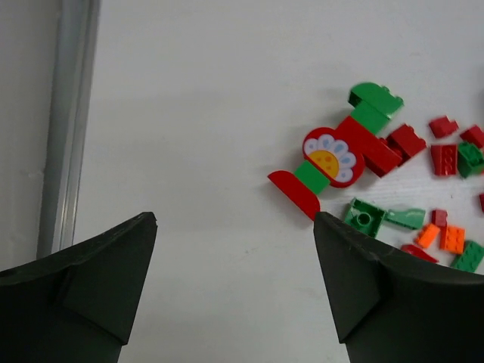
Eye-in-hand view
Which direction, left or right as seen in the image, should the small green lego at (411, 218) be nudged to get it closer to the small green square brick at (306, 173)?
Left
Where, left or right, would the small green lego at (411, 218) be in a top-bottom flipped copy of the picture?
Right
